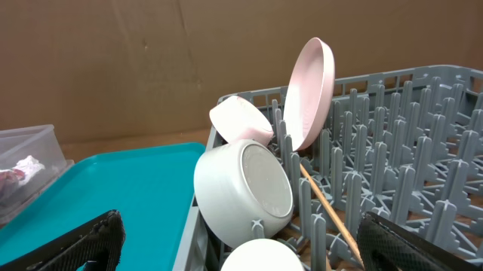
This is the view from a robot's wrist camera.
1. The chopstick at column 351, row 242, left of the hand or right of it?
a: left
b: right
b
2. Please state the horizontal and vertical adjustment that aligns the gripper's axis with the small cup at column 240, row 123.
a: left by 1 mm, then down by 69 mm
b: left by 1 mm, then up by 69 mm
a
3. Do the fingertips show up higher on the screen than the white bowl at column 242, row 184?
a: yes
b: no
b
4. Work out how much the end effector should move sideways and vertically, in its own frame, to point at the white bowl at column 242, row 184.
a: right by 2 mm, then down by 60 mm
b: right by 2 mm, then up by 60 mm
a
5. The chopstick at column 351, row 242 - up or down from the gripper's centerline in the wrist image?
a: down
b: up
a
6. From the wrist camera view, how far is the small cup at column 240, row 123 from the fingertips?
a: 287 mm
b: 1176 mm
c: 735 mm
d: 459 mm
a
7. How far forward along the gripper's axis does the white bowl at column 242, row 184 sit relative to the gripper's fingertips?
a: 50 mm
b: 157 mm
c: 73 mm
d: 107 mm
d
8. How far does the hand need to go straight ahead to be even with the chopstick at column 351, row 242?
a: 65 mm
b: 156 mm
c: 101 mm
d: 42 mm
c
